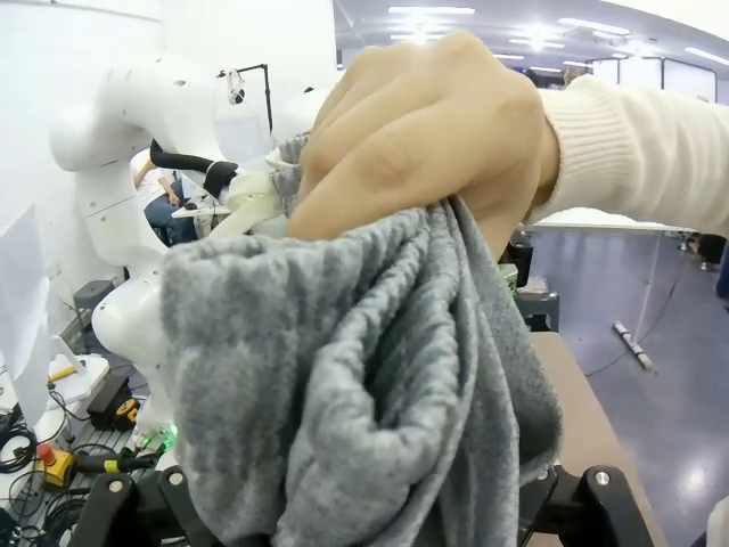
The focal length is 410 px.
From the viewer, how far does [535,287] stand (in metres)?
2.03

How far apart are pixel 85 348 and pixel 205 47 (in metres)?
3.03

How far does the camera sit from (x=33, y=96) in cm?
200.8

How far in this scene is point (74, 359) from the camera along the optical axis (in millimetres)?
893

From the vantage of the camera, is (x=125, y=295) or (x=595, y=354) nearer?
(x=125, y=295)

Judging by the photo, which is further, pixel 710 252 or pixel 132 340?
pixel 710 252

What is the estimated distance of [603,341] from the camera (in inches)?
88.25

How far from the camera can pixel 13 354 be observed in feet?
1.93

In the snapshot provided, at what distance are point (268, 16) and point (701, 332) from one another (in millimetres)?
4555

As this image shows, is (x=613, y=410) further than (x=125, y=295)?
Yes

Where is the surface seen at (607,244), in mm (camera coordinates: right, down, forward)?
(2422, -408, 3619)

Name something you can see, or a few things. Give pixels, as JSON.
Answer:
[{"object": "grey fabric", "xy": [342, 376]}]

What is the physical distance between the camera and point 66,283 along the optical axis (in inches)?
101.01

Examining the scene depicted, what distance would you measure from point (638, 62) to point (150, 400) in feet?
20.24

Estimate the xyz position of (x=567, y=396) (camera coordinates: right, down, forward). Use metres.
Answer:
(0.379, 0.206, 0.689)

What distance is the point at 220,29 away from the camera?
11.147ft

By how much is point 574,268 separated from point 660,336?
1.11 m

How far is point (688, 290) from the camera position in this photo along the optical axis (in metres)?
2.65
